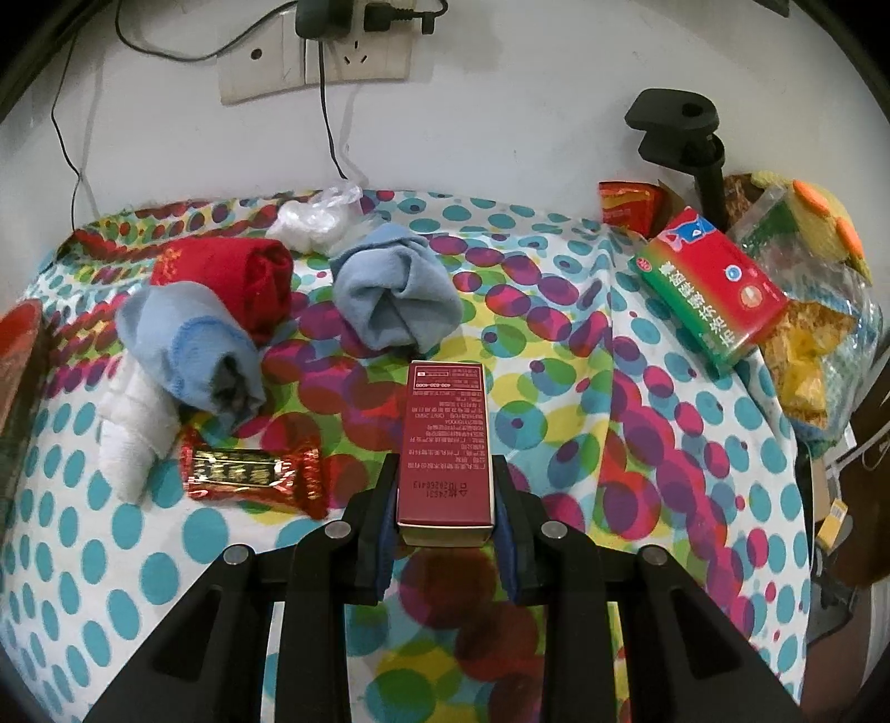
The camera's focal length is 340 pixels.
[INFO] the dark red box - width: 2.9 cm
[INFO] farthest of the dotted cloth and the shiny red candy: the dotted cloth
